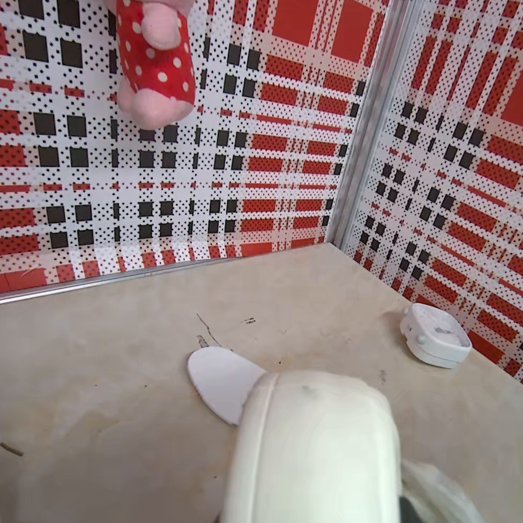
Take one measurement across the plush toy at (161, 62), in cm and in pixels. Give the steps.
Actual size ≈ 6.9 cm
Edges: (120, 62), (191, 62)
Size in the image = 191 − 120 = 71 px
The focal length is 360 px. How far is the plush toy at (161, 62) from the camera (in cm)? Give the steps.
Depth = focal length × actual size / size in the image = 360 × 6.9 / 71 = 35.0 cm
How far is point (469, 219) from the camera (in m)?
0.608
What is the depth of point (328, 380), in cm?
8.8
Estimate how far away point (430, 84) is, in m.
0.605
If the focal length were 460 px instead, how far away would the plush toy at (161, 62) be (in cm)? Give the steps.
Depth = focal length × actual size / size in the image = 460 × 6.9 / 71 = 44.7 cm
